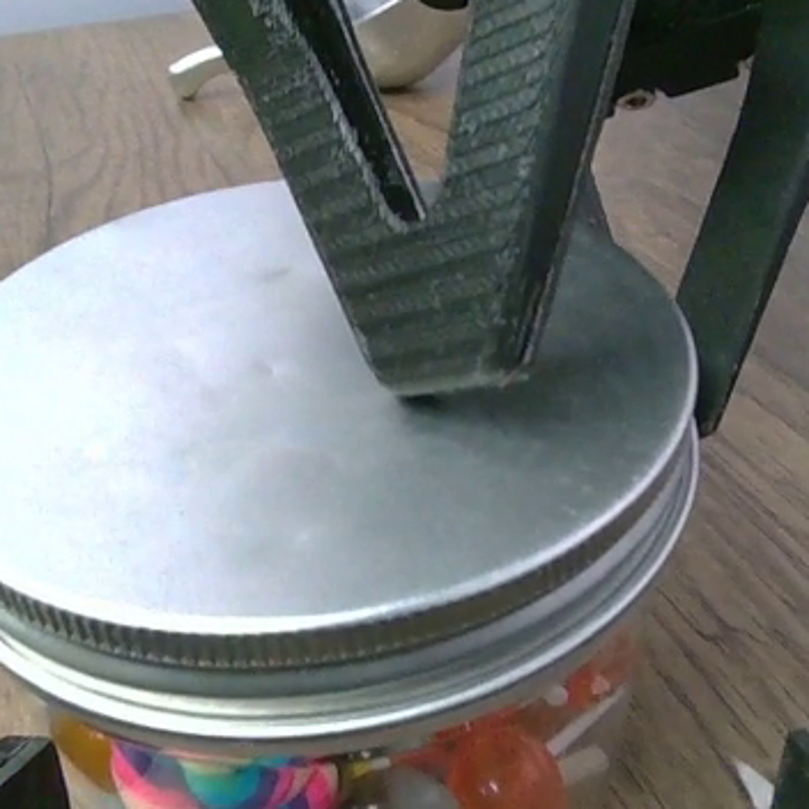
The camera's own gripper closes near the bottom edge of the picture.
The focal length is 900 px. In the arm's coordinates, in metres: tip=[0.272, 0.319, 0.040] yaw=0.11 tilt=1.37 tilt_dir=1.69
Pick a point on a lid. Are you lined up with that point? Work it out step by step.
Lid: pixel (201, 532)
Spot straight below the gripper: (417, 787)
Error right in the image ~ -0.017 m
Error up in the image ~ -0.001 m
Image right, in the arm's axes = (cos(yaw), sin(yaw)) = (cos(0.11), sin(0.11)) = (0.994, 0.110)
Image up, in the arm's axes = (-sin(yaw), cos(yaw)) = (-0.110, 0.994)
Move = error right * image right + error up * image up = -0.017 * (0.994, 0.110) + (-0.001) * (-0.110, 0.994) = (-0.017, -0.003) m
New position = tip + move = (0.272, 0.319) + (-0.017, -0.003) = (0.255, 0.316) m
Distance to move = sqrt((-0.017)**2 + (-0.003)**2) = 0.017 m
Lined up (within 0.02 m)? 0.017 < 0.02, so yes
